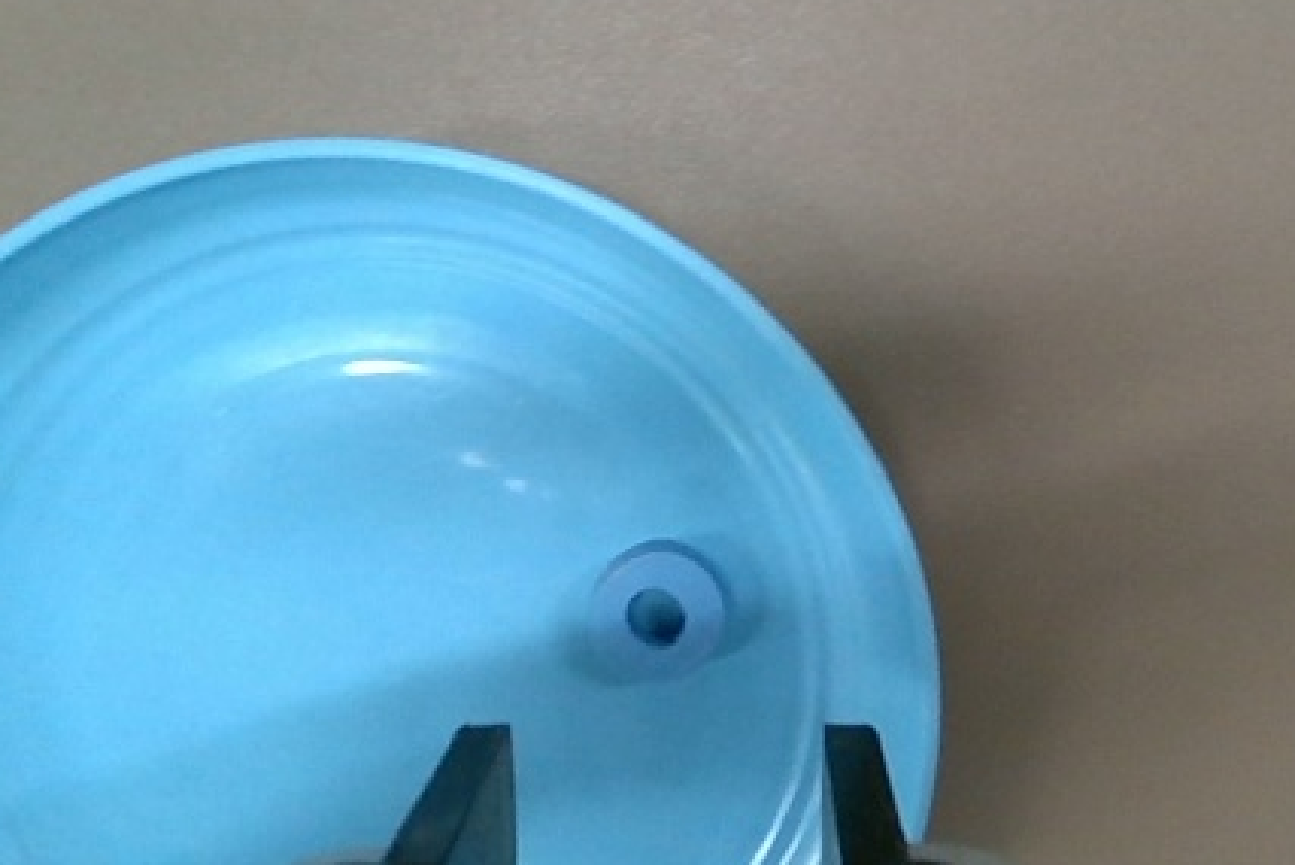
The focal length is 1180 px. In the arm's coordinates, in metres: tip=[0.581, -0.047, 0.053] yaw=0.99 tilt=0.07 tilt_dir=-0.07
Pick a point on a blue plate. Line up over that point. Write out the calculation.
Blue plate: at (119, 575)
Where the gripper would land: (671, 647)
Gap right in the image ≈ -0.100 m
Gap up in the image ≈ 0.014 m
Image right, in the arm's axes = (cos(yaw), sin(yaw)) = (cos(0.99), sin(0.99)) = (0.549, 0.836)
Image up, in the arm's axes = (-sin(yaw), cos(yaw)) = (-0.836, 0.549)
Move = gap right × image right + gap up × image up = -0.100 × (0.549, 0.836) + 0.014 × (-0.836, 0.549) = (-0.067, -0.076) m
Target = tip + move = (0.581, -0.047) + (-0.067, -0.076) = (0.514, -0.123) m
Length of the move = √((-0.067)² + (-0.076)²) = 0.101 m
Lined up to begin with (within 0.02 m)? 0.101 ≥ 0.02, so no
